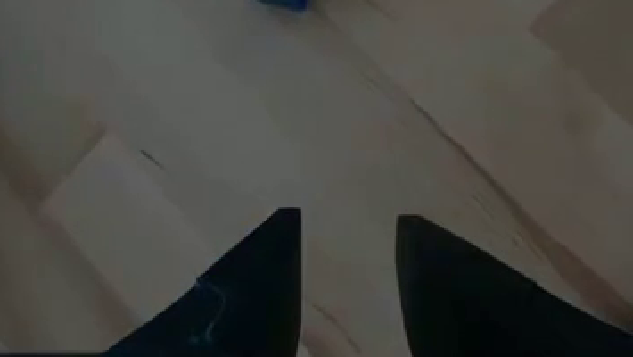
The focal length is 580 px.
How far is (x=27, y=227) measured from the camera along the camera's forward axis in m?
0.232

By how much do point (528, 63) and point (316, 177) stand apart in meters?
0.086

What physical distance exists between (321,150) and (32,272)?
0.415 feet

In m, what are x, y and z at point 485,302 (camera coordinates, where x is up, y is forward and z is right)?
(-0.015, 0.071, 0.020)

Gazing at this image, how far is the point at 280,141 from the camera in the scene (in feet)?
0.714

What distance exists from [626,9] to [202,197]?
0.167m

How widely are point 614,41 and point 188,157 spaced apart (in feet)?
0.525

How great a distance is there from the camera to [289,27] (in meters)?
0.216

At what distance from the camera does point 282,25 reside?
0.216 metres

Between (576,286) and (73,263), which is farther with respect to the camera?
(73,263)

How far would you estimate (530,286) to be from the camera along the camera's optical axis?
0.252 feet

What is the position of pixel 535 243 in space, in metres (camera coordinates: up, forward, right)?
(-0.022, 0.208, 0.077)

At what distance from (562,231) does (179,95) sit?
14.9 centimetres

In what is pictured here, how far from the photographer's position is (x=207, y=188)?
222 mm

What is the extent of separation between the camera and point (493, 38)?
206mm

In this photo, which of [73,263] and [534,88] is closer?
[534,88]

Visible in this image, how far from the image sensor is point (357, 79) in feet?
0.699

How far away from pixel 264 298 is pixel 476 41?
163 millimetres

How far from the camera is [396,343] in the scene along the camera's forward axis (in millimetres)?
215

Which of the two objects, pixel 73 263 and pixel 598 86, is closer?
pixel 598 86

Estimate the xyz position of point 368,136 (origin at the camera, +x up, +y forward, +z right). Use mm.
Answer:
(16, 213, 19)
